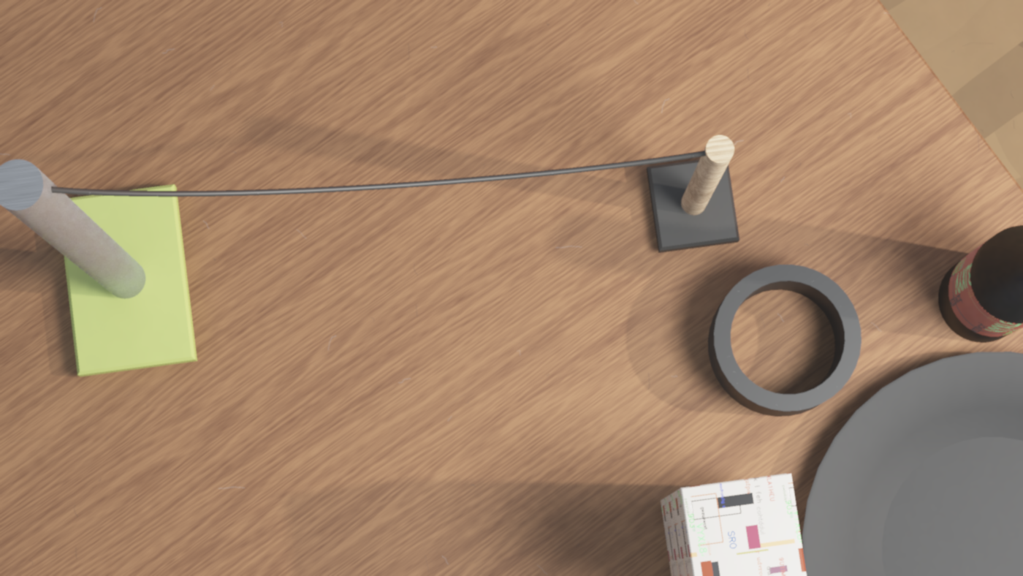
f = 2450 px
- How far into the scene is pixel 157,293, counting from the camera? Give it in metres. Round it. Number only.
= 1.7
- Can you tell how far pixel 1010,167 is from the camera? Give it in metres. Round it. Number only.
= 2.6
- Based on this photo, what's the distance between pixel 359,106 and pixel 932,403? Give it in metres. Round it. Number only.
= 0.4
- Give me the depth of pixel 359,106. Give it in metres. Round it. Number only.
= 1.7
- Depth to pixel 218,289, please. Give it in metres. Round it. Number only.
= 1.7
